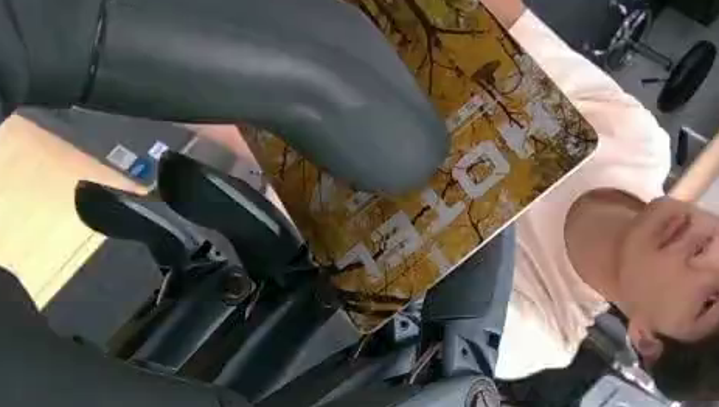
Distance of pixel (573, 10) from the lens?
256 cm.
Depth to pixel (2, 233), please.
57 cm.
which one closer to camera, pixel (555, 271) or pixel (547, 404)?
Pixel (555, 271).
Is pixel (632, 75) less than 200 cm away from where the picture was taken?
No.
